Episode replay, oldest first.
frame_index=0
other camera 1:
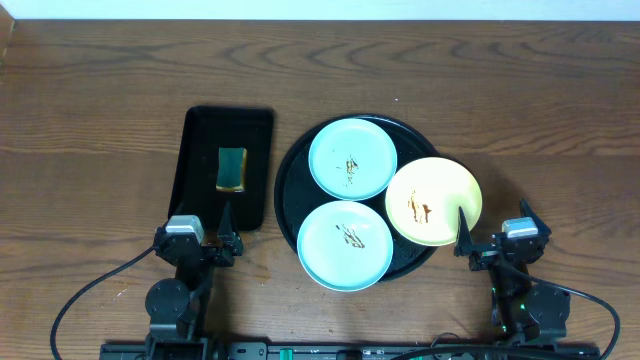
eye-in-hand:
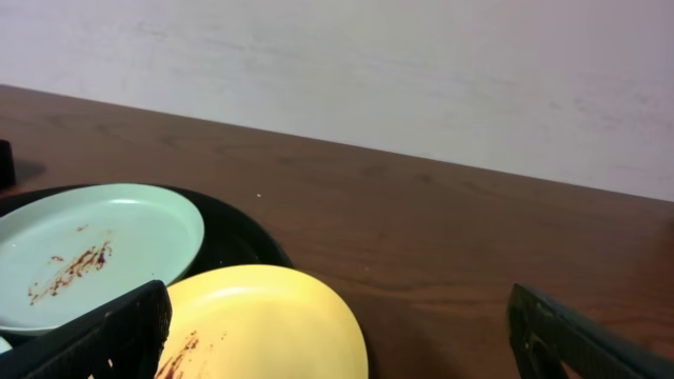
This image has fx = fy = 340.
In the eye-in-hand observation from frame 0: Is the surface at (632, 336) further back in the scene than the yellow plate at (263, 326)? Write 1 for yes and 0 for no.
1

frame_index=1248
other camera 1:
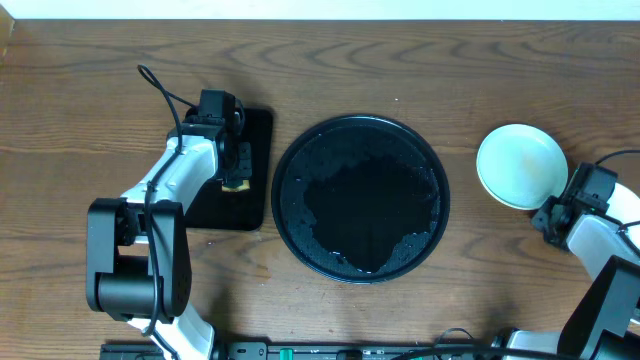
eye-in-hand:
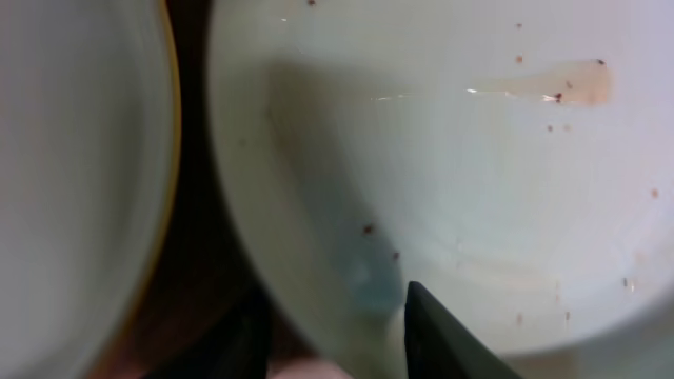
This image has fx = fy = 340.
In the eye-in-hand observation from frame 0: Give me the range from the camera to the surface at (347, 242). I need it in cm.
Roughly 38.3 cm

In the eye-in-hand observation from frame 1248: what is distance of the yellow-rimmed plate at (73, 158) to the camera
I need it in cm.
Roughly 8.6 cm

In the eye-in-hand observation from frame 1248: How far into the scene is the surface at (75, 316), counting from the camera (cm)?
Roughly 8.7 cm

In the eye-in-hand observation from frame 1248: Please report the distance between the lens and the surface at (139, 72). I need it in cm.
Roughly 8.8 cm

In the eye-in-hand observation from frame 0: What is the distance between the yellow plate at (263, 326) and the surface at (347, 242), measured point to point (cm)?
Roughly 15.1 cm

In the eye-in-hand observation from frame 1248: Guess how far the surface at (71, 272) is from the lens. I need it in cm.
Roughly 8.7 cm

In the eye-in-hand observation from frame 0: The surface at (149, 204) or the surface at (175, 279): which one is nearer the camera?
The surface at (175, 279)

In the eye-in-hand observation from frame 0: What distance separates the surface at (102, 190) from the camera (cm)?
Roughly 36.1 cm

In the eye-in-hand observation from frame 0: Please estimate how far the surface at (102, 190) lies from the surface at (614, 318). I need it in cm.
Roughly 54.7 cm

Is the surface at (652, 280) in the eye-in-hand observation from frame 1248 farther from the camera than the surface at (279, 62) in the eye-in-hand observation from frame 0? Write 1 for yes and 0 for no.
0

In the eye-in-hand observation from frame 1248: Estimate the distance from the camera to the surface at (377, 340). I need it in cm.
Roughly 9.8 cm

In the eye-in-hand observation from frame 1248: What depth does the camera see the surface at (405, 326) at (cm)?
Roughly 9.1 cm

